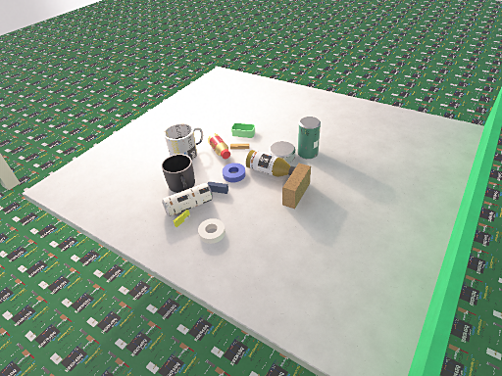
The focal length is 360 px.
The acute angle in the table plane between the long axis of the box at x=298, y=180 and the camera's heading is 31 degrees.
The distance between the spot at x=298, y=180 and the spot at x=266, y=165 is 13.4 centimeters.
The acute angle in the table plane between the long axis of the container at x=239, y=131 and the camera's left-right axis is 15 degrees.
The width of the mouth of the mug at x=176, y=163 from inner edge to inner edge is 8.2 centimeters.
